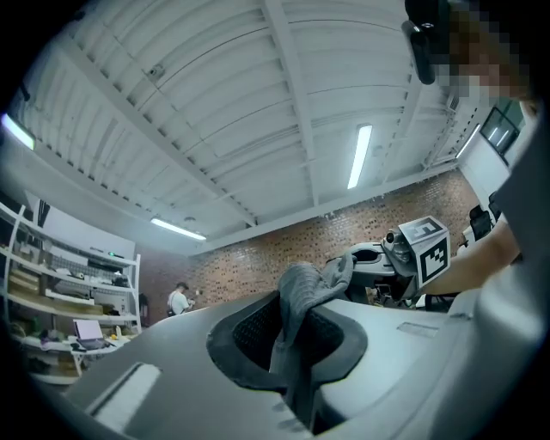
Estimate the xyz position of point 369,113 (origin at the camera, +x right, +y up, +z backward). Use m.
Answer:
(1.187, 1.442, -1.215)

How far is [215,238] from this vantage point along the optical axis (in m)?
3.26

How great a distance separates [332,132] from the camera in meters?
1.48

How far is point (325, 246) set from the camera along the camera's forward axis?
2.44 m

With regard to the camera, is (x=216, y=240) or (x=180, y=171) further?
(x=216, y=240)

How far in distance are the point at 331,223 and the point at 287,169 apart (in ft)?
4.88

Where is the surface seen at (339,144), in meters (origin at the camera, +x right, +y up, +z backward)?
(0.902, 1.149, -1.678)

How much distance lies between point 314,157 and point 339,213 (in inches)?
56.54

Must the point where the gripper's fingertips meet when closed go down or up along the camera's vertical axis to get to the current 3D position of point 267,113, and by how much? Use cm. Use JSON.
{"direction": "up", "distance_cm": 120.4}

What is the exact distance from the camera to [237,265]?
9.233 feet

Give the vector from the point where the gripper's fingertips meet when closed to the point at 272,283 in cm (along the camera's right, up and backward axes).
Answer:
(-13.7, -117.7, -235.0)

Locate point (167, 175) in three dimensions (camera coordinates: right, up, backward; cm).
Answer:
(-158.1, 65.0, -144.9)

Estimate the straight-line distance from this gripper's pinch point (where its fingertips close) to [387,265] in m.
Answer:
0.17

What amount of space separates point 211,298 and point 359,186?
14.317 ft

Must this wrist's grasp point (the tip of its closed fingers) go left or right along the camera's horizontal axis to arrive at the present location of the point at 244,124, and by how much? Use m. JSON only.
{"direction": "left", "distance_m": 0.385}

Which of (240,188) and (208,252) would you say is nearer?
(240,188)

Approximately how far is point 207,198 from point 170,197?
64.4cm

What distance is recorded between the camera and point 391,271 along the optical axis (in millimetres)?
148

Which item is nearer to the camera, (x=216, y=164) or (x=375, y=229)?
(x=216, y=164)

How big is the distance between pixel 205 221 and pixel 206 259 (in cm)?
114.0

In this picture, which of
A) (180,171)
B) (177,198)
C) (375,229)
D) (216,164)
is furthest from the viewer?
(375,229)

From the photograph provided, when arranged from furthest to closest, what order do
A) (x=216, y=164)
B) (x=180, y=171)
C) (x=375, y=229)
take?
1. (x=375, y=229)
2. (x=216, y=164)
3. (x=180, y=171)

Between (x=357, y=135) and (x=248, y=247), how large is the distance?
109.94 inches

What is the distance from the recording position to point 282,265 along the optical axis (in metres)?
2.54

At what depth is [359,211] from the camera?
8.142 feet

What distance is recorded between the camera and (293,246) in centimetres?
262.7

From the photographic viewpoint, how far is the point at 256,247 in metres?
2.84
